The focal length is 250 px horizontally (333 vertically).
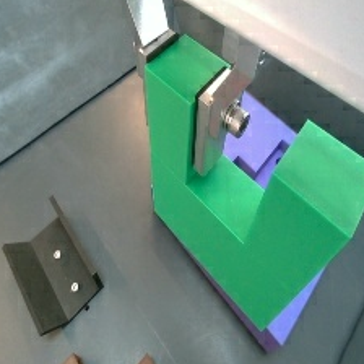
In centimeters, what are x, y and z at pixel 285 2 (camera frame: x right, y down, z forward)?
(2.5, -3.3, 6.4)

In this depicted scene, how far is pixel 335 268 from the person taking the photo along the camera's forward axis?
1.291ft

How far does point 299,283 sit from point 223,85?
75 millimetres

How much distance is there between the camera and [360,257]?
403mm

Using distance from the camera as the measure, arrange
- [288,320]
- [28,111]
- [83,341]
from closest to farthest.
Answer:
[288,320] < [83,341] < [28,111]

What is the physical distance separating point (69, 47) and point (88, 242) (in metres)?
0.305

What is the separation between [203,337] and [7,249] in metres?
0.290

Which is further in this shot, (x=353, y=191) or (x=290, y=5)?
(x=353, y=191)

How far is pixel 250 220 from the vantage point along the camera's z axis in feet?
0.456

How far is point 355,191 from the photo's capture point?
0.095 m

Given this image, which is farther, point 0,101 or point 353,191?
point 0,101

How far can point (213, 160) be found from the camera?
142 mm

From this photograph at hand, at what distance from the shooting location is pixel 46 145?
47.1 cm

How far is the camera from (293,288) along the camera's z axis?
0.399 ft

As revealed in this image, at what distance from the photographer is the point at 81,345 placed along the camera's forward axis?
0.328m

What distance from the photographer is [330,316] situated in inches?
14.28

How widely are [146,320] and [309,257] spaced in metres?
0.290

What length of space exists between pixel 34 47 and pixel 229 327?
49.9 centimetres

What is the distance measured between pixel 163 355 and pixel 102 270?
0.126 metres

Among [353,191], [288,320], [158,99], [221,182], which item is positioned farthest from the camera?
[288,320]

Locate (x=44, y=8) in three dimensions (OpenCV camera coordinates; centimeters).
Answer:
(-26.3, -24.9, 47.3)

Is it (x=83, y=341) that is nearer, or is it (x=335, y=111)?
(x=83, y=341)

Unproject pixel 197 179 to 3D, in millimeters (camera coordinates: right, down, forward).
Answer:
(9, -1, 150)
